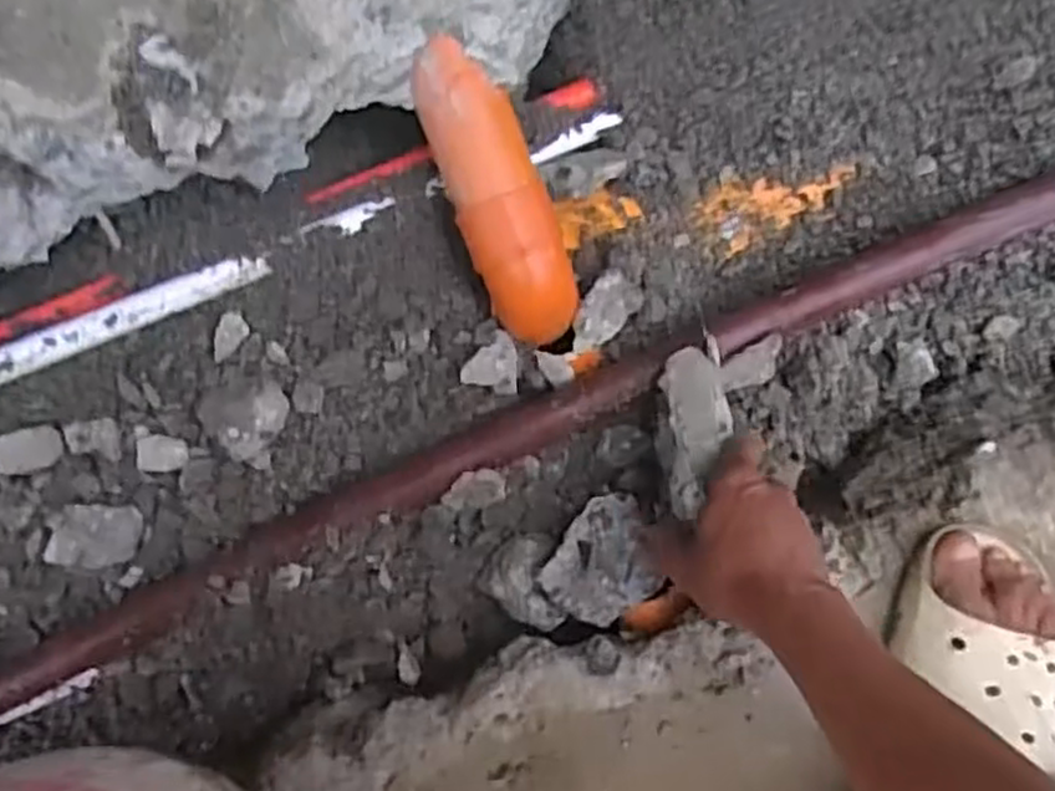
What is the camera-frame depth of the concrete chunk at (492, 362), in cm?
61.0
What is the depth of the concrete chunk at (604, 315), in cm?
61.7
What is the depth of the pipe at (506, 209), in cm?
58.0
